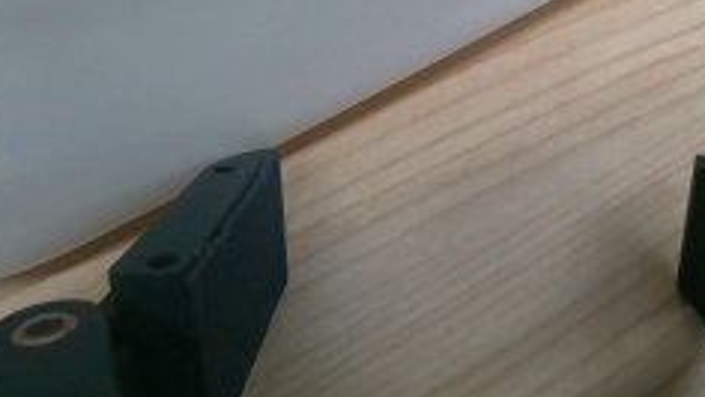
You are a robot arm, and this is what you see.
The camera sees the point at (655, 123) at a depth of 4.5 inches.
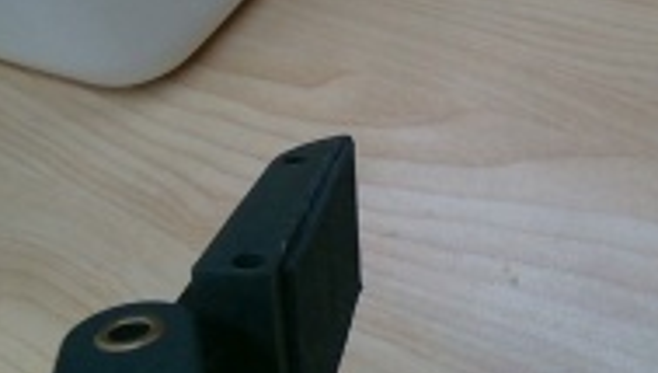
The camera sees the point at (259, 61) at a depth of 11.7 inches.
